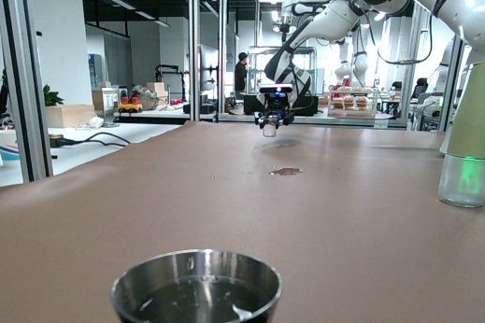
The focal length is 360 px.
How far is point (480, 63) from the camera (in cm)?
56.1
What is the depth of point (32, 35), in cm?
58.1
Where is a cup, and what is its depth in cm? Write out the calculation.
Location: (5, 136)
Opposite edges: (4, 129), (10, 166)
Span in pixels = sqrt((10 - 4)^2 + (166 - 129)^2) = 37 px
Real span ≈ 8.8 cm
Distance = focal length * real span / span in pixels = 360 * 8.8 / 37 = 85.6 cm
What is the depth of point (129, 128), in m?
1.66
